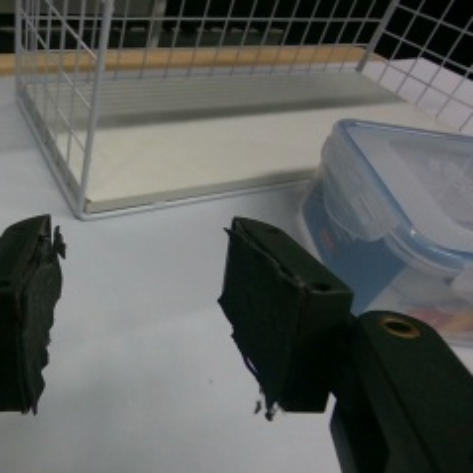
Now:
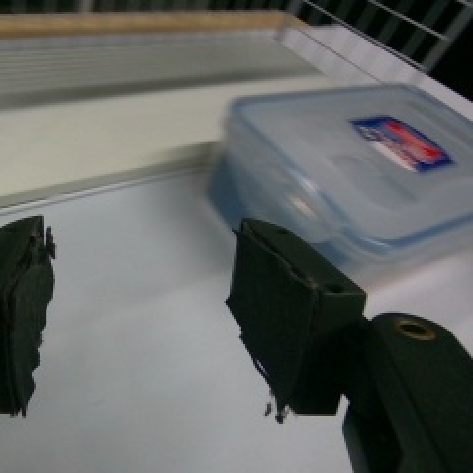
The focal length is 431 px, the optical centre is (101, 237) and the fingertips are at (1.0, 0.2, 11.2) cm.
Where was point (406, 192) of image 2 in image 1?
out of view
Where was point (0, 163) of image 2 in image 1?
[109, 172]
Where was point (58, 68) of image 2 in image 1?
[154, 94]
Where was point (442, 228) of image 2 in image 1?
out of view
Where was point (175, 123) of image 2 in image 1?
[265, 143]
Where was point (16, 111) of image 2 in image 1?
[123, 129]
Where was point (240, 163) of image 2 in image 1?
[330, 174]
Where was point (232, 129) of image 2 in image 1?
[320, 147]
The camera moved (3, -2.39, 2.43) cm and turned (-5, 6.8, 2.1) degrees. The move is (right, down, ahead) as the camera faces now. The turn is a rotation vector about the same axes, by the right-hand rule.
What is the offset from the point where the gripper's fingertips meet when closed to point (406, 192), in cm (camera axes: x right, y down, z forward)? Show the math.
Same point in image 1: out of view, so can't triangulate
Depth by eye ≈ 22.1 cm
Right of the camera ≈ 15.8 cm
Down from the camera ≈ -2.3 cm
From the fingertips = (right, down, depth) − fingertips = (15.8, -2.3, 22.1) − (1.0, 0.2, 11.2) = (14.8, -2.5, 10.9) cm
Between the fingers? no
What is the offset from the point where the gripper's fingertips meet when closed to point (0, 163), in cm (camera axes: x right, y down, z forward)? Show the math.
Same point in image 1: (109, 172)
Lens distortion: small
Corrected for the turn = (109, 172) rotated by (5, -6.8, -2.1) degrees = (54, 133)
Shift in x = 54 − 0 = 54 px
Pixels from centre = 54 − 101 = -47 px
Depth = (focal length × move right − pixels from centre × move ahead) / shift = (431 × 3 − (-47) × 2.43) / 54 = (1293 − (-114.21)) / 54 = 1407.21 / 54 = 26.1 cm
Right of the camera = (x − centre x) × depth / focal length = (0 − 101) × 26.1 / 431 = -6.1 cm
Down from the camera = (y − centre y) × depth / focal length = (163 − 237) × 26.1 / 431 = -4.5 cm
From the fingertips = (right, down, depth) − fingertips = (-6.1, -4.5, 26.1) − (1.0, 0.2, 11.2) = (-7.1, -4.7, 14.9) cm
Between the fingers? no
